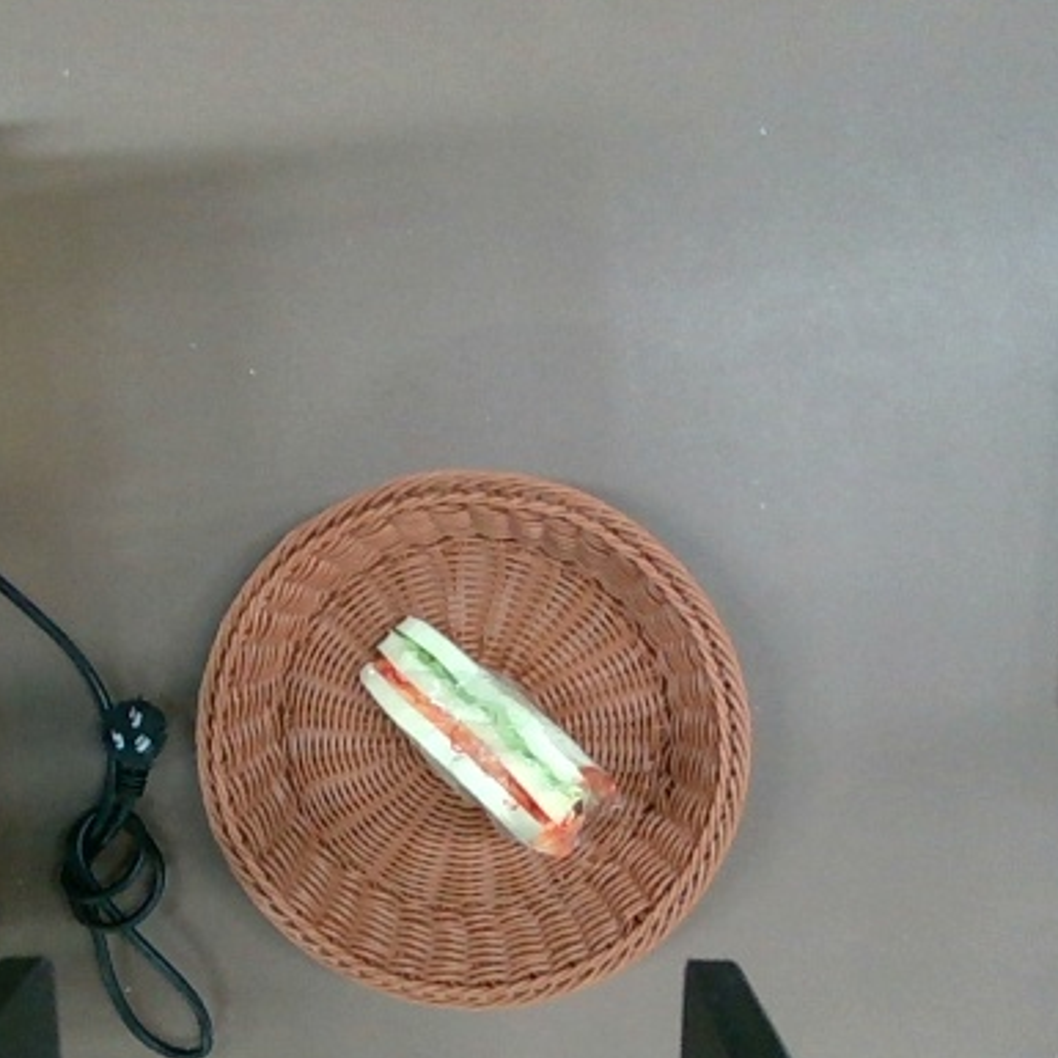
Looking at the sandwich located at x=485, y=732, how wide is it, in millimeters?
about 54 mm
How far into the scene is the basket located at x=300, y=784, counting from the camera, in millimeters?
about 615 mm
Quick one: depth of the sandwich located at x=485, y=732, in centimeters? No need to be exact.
about 52 cm
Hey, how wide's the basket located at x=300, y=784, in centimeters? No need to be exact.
about 29 cm
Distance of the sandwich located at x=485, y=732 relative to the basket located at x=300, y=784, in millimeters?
about 146 mm
